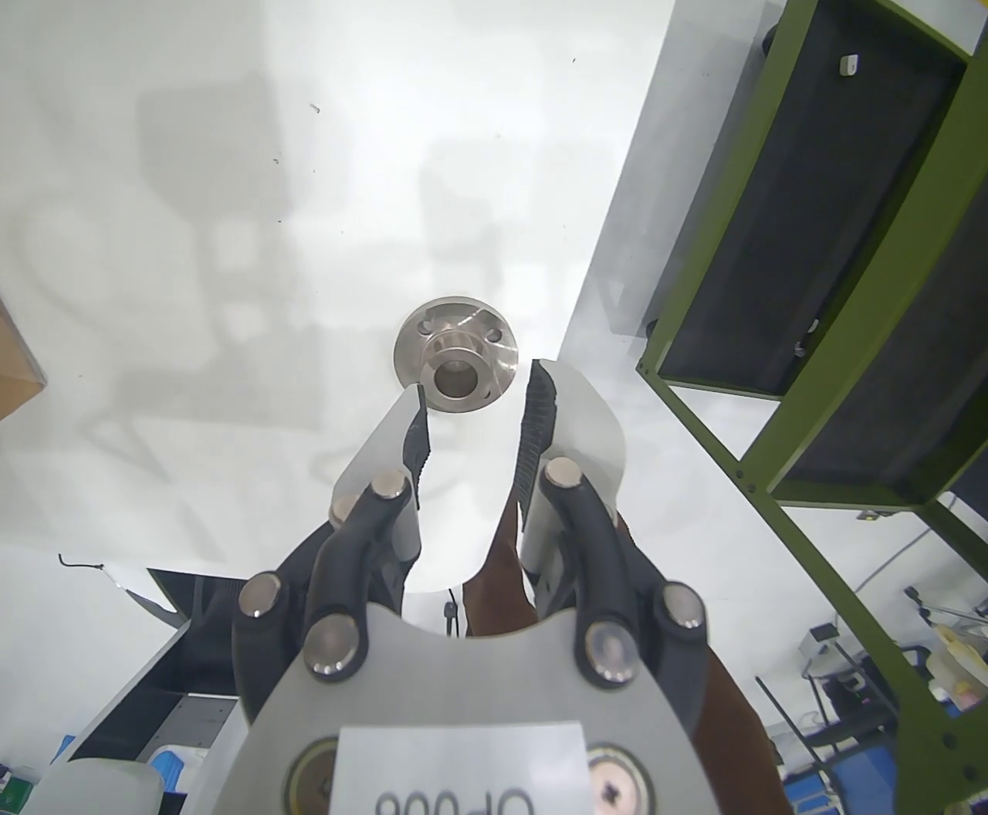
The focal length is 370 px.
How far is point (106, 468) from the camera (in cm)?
19.9
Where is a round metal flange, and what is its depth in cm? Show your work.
Pixel: (457, 367)
Opposite edges: (408, 317), (505, 391)
Apparent span = sqrt((505 - 408)^2 + (391 - 317)^2) = 122 px
Actual span: about 5.3 cm
Depth = focal length * actual span / apparent span = 370 * 5.3 / 122 = 16.1 cm
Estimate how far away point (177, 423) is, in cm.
18.4
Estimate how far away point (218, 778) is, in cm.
42.8
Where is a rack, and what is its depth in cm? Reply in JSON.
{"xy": [848, 271], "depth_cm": 64.6}
